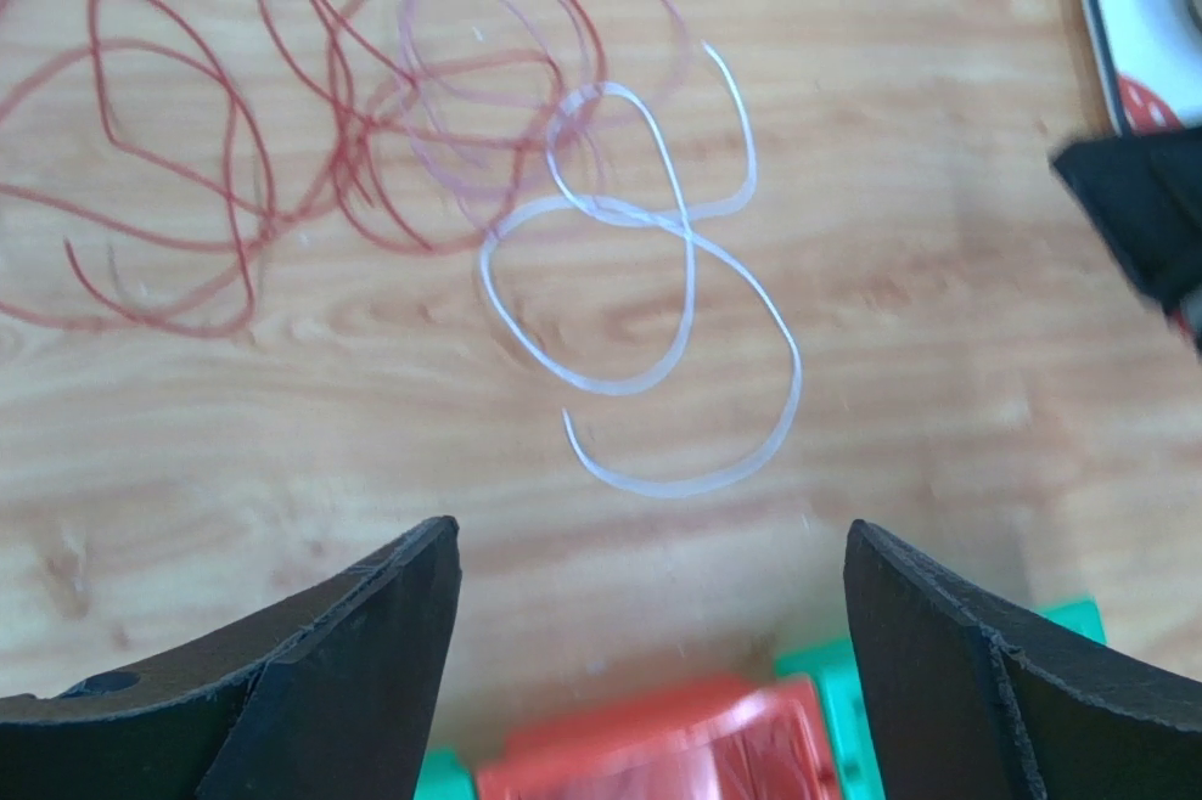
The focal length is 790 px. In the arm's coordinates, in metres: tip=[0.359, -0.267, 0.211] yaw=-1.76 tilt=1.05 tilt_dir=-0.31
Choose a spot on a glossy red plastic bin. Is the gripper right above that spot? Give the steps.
Glossy red plastic bin: pixel (674, 782)
Going straight down, the gripper lands at: (554, 558)
Gap right in the image ~ 0.055 m
Gap up in the image ~ -0.095 m
Image right, in the arm's axes = (cos(yaw), sin(yaw)) = (cos(-1.76), sin(-1.76)) = (-0.188, -0.982)
Image up, in the arm's axes = (-sin(yaw), cos(yaw)) = (0.982, -0.188)
Move = gap right * image right + gap up * image up = 0.055 * (-0.188, -0.982) + (-0.095) * (0.982, -0.188) = (-0.104, -0.036) m
Target = tip + move = (0.359, -0.267) + (-0.104, -0.036) = (0.255, -0.303) m
Length of the move = sqrt((-0.104)**2 + (-0.036)**2) = 0.110 m
Lined up (within 0.02 m)? 0.110 >= 0.02, so no
